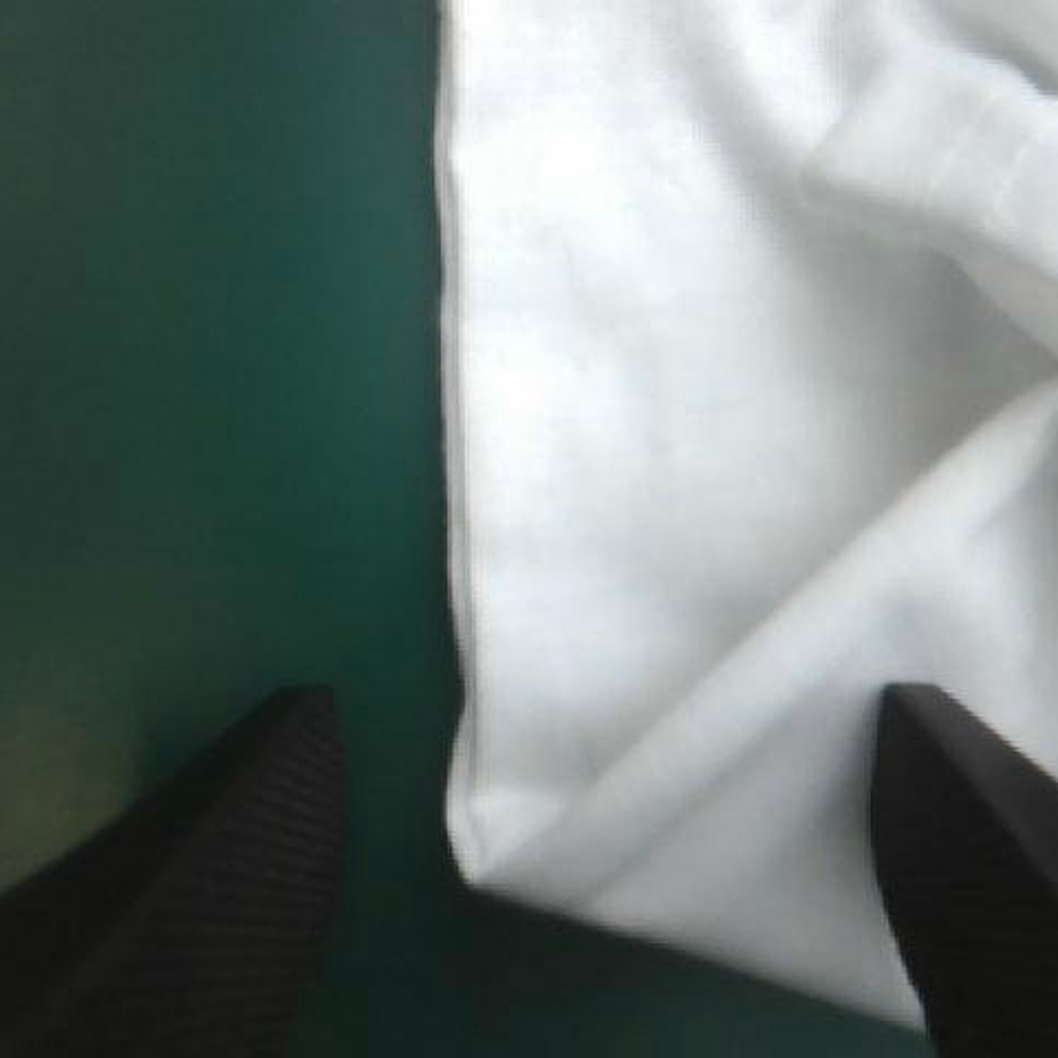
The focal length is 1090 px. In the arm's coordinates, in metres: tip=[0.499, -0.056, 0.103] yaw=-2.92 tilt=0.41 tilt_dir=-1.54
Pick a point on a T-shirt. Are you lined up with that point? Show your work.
T-shirt: at (792, 441)
Spot straight below the gripper: (620, 760)
Error right in the image ≈ 0.021 m
Error up in the image ≈ 0.035 m
Image right, in the arm's axes = (cos(yaw), sin(yaw)) = (cos(-2.92), sin(-2.92)) = (-0.976, -0.220)
Image up, in the arm's axes = (-sin(yaw), cos(yaw)) = (0.220, -0.976)
Move = error right × image right + error up × image up = 0.021 × (-0.976, -0.220) + 0.035 × (0.220, -0.976) = (-0.013, -0.039) m
Target = tip + move = (0.499, -0.056) + (-0.013, -0.039) = (0.486, -0.095) m
Distance to move = √((-0.013)² + (-0.039)²) = 0.041 m
Lined up (within 0.02 m)? 0.041 ≥ 0.02, so no
